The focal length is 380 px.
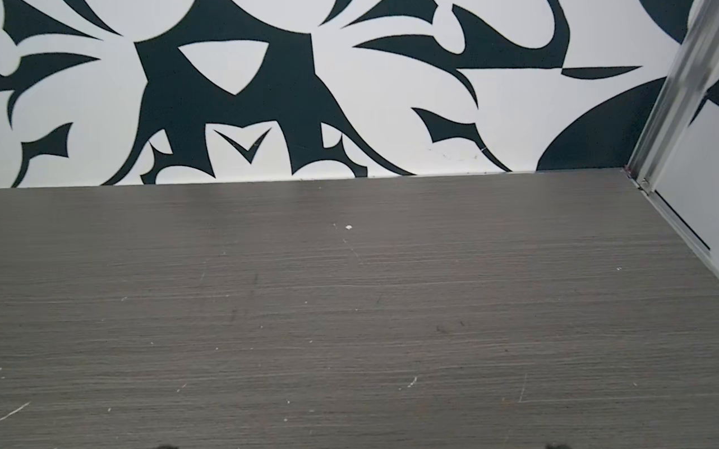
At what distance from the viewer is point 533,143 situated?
0.573m

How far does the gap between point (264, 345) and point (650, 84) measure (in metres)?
0.592

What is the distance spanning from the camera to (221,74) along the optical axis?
528 millimetres

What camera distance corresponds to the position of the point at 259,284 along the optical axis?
0.417 metres

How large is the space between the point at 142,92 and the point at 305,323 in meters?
0.400

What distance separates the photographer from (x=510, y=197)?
0.522 m

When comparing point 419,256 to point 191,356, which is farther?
point 419,256

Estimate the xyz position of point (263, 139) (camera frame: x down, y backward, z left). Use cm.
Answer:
(-11.8, -57.8, 14.5)

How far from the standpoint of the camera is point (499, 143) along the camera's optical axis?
0.574m

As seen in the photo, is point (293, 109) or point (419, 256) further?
point (293, 109)

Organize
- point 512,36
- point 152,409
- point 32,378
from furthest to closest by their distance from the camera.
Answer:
point 512,36, point 32,378, point 152,409

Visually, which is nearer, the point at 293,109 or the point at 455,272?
the point at 455,272

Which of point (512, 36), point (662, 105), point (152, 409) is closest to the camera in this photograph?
point (152, 409)

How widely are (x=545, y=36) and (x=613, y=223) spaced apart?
0.786ft

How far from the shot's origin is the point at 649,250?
0.427 m

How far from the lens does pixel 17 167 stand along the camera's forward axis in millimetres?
608

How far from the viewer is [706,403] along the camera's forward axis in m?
0.294

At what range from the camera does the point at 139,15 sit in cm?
48.9

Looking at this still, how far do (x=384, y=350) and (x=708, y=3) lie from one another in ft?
1.781

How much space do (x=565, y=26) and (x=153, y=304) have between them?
579mm

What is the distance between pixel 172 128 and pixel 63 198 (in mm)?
191

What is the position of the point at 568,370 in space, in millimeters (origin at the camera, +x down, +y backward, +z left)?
(121, -321, -184)

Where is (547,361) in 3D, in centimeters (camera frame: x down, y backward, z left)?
(11.6, -32.9, -16.9)
